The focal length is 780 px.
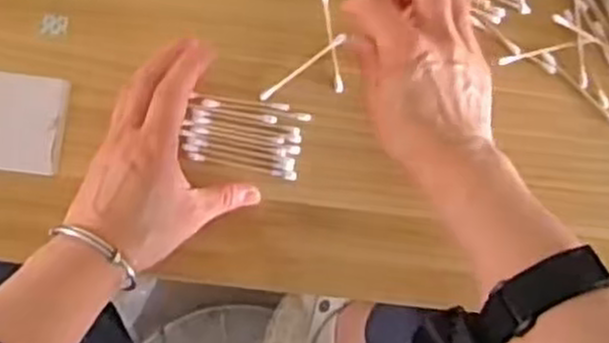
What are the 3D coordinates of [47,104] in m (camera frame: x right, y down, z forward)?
(-0.177, -0.046, 0.529)

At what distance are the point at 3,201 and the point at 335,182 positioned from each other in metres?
0.227

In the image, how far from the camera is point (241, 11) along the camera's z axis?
546 mm

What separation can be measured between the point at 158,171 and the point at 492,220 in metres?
0.194

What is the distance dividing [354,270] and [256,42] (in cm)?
17.3

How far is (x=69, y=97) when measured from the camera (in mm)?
532

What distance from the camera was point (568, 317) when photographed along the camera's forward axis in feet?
1.309

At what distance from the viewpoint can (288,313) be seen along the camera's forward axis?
3.216ft

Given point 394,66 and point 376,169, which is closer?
point 394,66

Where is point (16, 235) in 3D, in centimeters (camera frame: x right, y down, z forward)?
(-19.7, 4.4, 52.6)

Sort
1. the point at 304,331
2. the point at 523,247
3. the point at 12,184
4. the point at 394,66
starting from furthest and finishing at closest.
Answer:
the point at 304,331, the point at 12,184, the point at 394,66, the point at 523,247

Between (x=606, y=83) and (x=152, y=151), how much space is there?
1.078 feet

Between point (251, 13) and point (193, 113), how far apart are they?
0.270ft

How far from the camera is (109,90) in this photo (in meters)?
0.536

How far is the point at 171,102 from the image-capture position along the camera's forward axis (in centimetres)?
47.3

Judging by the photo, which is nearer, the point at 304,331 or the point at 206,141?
the point at 206,141

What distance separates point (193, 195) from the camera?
49.9 cm

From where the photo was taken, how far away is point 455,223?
440 mm

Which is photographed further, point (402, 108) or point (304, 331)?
point (304, 331)

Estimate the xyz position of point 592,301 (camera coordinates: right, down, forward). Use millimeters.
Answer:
(145, 65, 400)

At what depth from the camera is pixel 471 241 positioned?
0.434 m

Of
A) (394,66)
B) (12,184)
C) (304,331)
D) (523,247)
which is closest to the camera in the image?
(523,247)

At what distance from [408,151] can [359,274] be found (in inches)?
4.61
